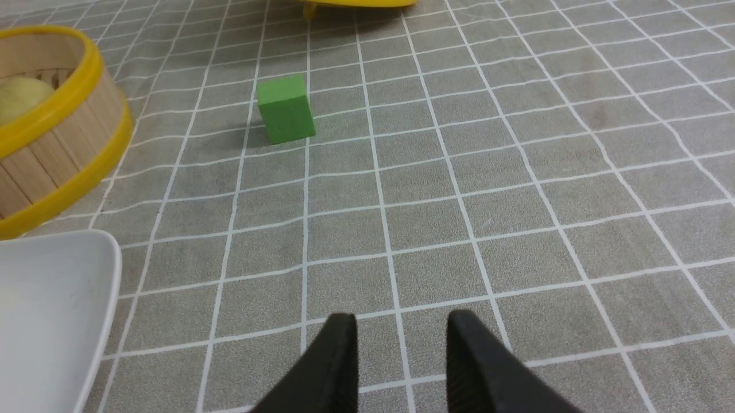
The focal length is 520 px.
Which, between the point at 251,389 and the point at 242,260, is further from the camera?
the point at 242,260

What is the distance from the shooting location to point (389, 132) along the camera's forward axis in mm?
391

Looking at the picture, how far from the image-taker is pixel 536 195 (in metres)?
0.32

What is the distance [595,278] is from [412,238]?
0.10m

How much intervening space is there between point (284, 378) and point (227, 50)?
0.51m

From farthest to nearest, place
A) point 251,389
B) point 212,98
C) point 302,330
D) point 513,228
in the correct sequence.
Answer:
point 212,98
point 513,228
point 302,330
point 251,389

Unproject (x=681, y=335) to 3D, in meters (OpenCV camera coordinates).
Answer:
(0.139, 0.055, 0.239)

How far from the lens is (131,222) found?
1.144ft

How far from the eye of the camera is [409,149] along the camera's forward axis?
1.219ft

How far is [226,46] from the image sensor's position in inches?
21.46

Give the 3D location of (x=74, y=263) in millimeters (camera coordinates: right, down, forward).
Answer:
(-176, 27, 304)

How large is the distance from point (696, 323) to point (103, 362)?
0.29 m

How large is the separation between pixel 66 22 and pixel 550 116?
0.62 m

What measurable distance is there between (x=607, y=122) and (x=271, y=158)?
0.791 feet

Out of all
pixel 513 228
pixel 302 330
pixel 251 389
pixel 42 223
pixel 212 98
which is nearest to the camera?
pixel 251 389

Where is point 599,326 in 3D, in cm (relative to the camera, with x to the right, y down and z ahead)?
(10.5, 5.2, 24.8)

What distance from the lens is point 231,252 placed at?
316mm

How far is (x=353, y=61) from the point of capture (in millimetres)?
485

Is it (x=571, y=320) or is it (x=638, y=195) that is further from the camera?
(x=638, y=195)

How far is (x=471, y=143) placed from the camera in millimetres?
368

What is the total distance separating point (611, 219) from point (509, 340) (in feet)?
0.34

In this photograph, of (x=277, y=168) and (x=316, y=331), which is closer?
(x=316, y=331)

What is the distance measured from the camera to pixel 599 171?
12.95 inches
